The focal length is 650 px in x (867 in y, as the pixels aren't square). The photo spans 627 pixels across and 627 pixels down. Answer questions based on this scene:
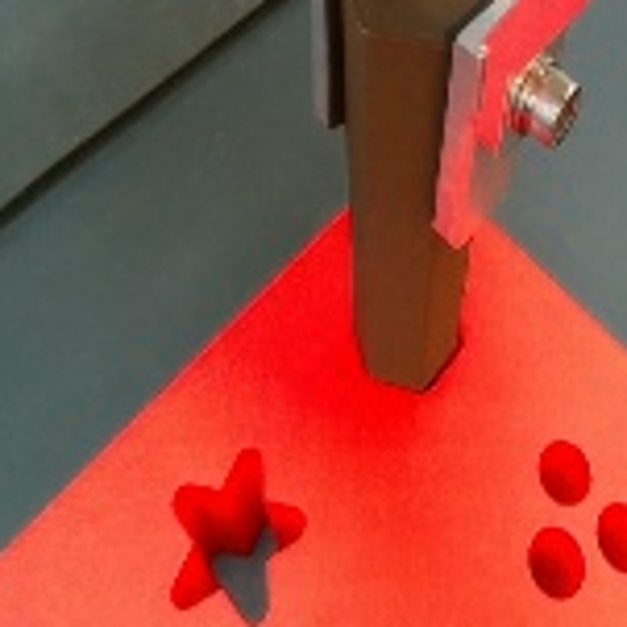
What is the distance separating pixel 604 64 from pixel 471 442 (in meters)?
0.20

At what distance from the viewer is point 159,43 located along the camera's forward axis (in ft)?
1.04

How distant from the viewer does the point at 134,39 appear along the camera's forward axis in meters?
0.31

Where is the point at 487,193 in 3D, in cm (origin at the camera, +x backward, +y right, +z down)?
(-13.0, 3.6, -1.9)

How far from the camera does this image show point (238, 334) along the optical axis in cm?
20.9

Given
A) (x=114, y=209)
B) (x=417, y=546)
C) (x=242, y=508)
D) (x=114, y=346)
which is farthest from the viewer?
(x=114, y=209)

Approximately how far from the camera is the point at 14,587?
183 millimetres

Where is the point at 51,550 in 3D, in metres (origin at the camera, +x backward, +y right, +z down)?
(-0.186, -0.071, 0.049)

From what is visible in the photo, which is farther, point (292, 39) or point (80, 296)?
point (292, 39)

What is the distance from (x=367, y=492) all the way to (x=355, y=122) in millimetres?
83

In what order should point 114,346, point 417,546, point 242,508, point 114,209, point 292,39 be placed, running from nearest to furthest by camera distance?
point 417,546
point 242,508
point 114,346
point 114,209
point 292,39

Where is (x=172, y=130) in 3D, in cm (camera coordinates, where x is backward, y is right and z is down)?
(-31.5, -6.7, -6.6)

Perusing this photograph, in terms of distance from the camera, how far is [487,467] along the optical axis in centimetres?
18.4

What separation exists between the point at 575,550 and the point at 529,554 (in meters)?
0.01

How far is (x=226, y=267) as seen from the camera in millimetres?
280

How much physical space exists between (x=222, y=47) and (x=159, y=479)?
200 mm

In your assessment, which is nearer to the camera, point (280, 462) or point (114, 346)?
point (280, 462)

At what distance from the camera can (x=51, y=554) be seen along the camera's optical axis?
0.19 meters

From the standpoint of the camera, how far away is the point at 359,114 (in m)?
0.13

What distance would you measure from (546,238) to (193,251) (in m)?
0.15

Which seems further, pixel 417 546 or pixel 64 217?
pixel 64 217

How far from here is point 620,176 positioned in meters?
0.28

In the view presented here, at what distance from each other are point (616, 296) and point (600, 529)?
102mm
